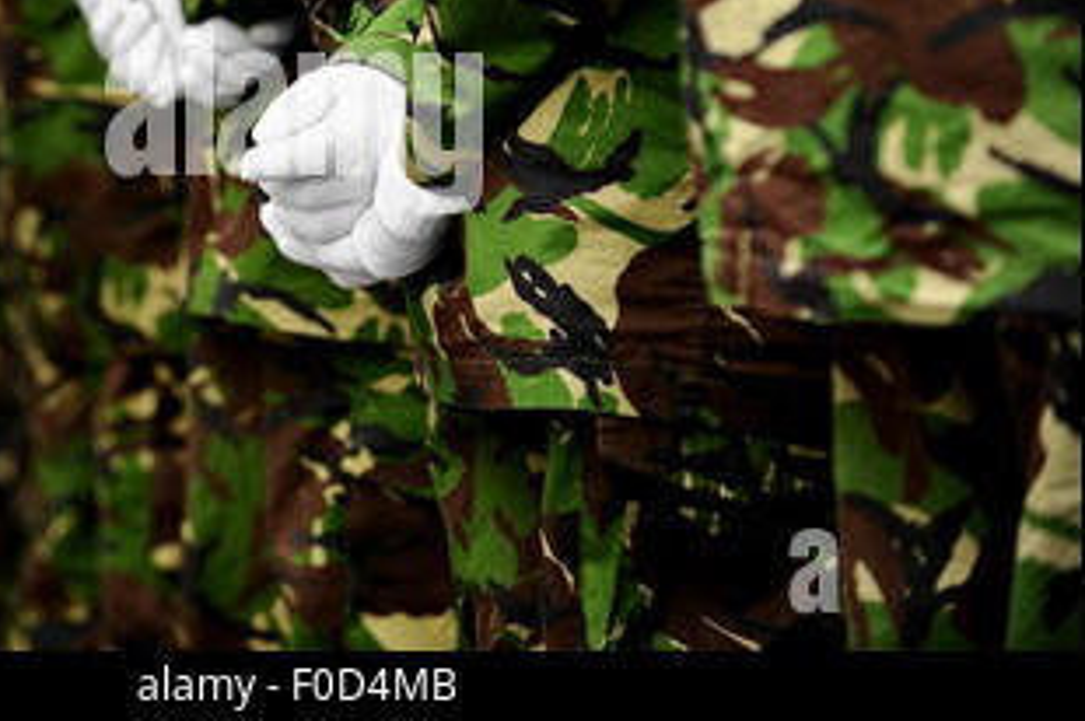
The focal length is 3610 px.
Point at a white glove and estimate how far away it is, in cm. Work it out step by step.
Pixel: (344, 180)
Edge pixels: (299, 78), (393, 278)
Span in the image = √((393 - 299)² + (278 - 78)²) = 221 px
Physical span ≈ 10.4 cm
Distance = focal length × physical span / span in the image = 3610 × 10.4 / 221 = 169.9 cm
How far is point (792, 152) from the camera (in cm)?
141.1
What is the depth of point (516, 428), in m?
1.75
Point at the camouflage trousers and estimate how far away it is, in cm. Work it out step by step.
Pixel: (624, 533)
Edge pixels: (442, 509), (824, 526)
Span in the image = √((824 - 442)² + (526 - 509)²) = 382 px
Physical span ≈ 17.5 cm
Distance = focal length × physical span / span in the image = 3610 × 17.5 / 382 = 165.4 cm
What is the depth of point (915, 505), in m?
1.46
